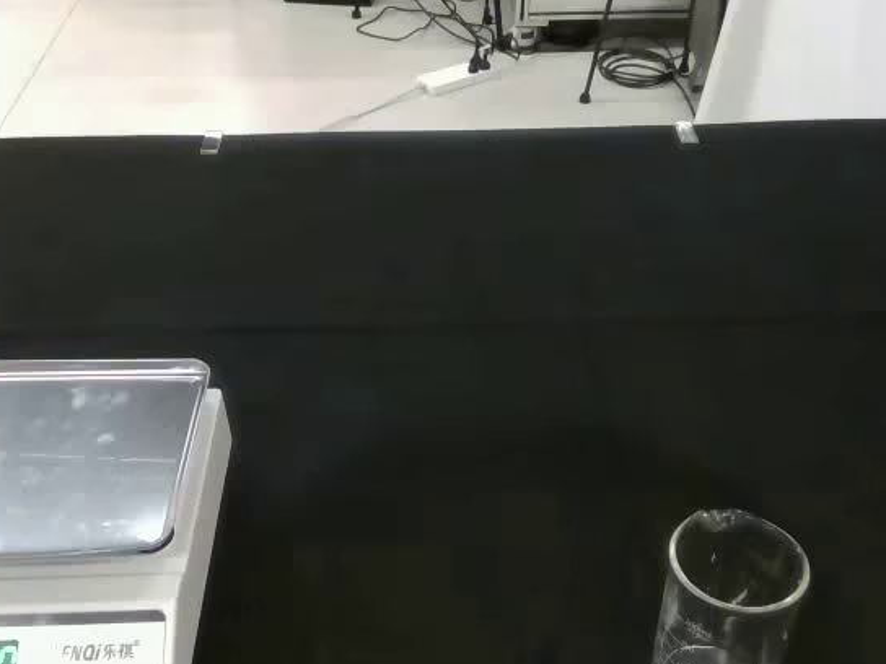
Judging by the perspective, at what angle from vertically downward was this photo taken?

51°.

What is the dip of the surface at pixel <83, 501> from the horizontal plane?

1°.

